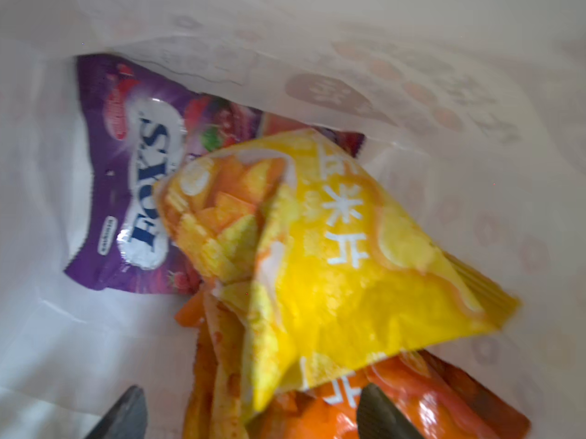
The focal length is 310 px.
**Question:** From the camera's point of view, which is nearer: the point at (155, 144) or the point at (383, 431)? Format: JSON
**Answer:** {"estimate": "point at (383, 431)"}

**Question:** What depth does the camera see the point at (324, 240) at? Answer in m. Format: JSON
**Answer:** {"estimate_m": 0.116}

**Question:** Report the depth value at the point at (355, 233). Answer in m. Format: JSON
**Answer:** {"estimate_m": 0.119}

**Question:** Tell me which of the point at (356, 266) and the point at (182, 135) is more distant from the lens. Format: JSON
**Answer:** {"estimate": "point at (182, 135)"}

